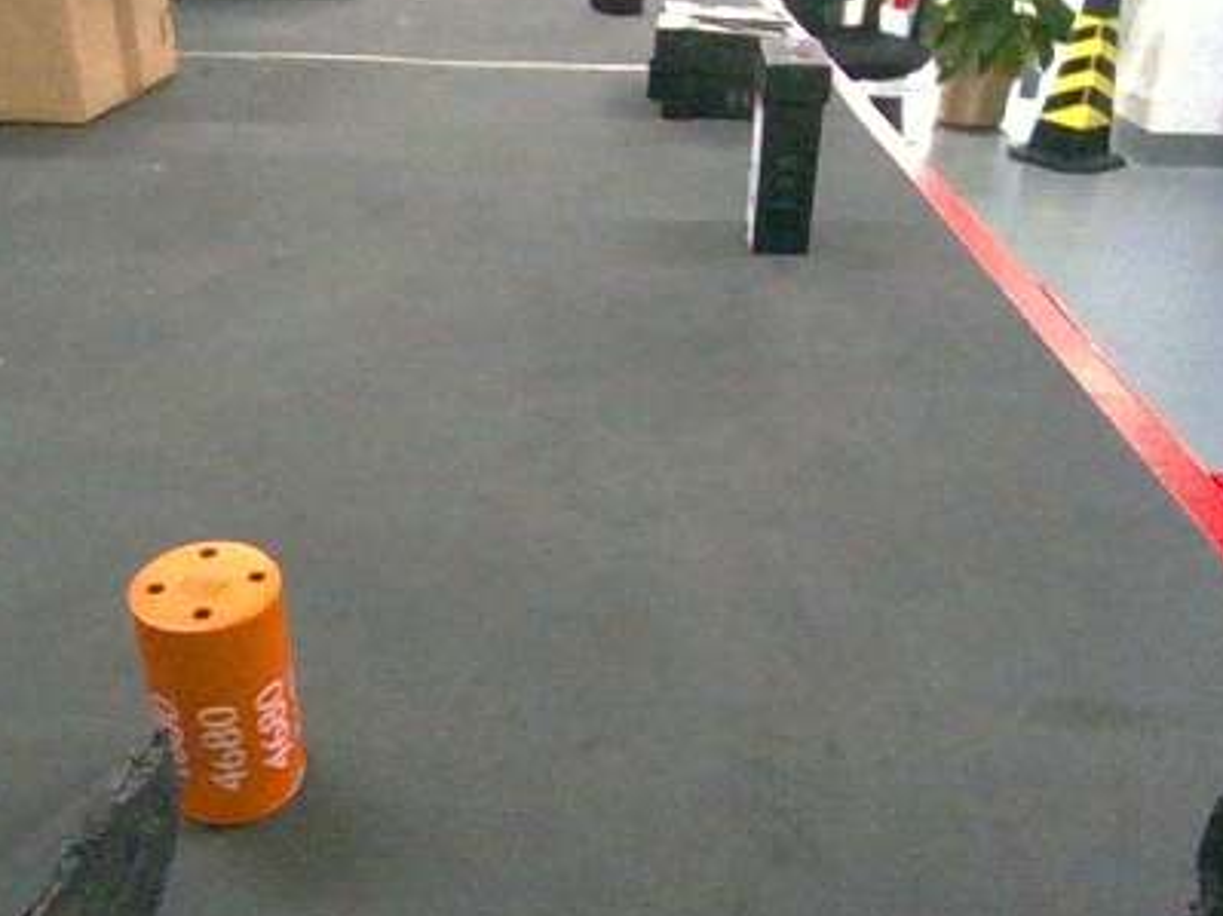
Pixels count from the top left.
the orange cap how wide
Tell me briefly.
Edge to edge, the orange cap spans 4.2 cm.
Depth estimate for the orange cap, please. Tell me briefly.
The depth at the orange cap is 35.8 cm.
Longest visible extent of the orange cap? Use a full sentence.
Taking its longest dimension, the orange cap measures about 9.0 cm.
